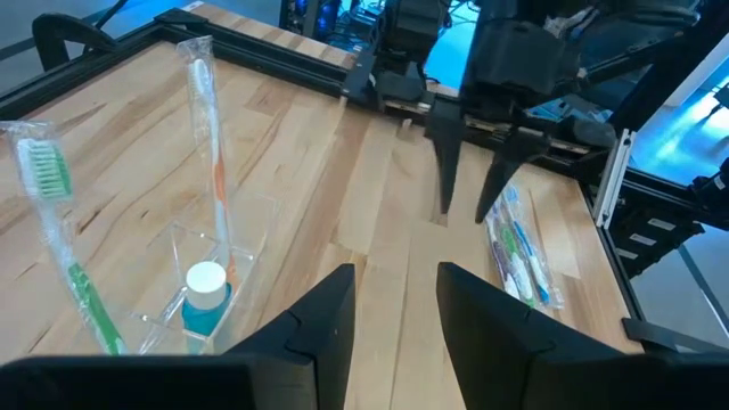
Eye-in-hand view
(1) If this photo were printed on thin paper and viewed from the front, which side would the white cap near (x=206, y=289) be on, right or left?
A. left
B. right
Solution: A
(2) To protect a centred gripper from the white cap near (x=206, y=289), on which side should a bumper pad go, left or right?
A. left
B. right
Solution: A
